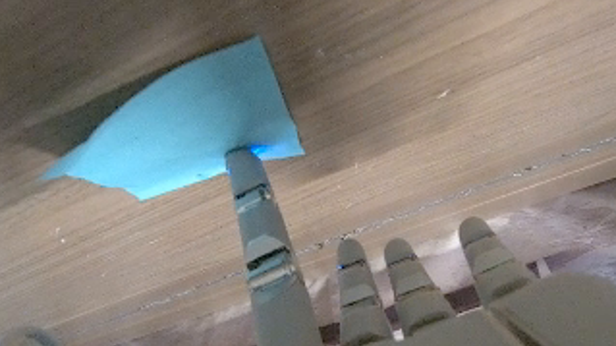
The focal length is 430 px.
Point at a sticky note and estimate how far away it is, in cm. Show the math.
Pixel: (178, 126)
Endpoints: (62, 177), (282, 94)
Size in pixels = √((282 - 62)² + (177 - 94)²) = 235 px
Real size ≈ 8.2 cm
Depth = focal length · real size / size in pixels = 430 · 8.2 / 235 = 15.0 cm
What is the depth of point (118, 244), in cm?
24.4
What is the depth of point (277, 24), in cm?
10.9
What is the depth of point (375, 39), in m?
0.127
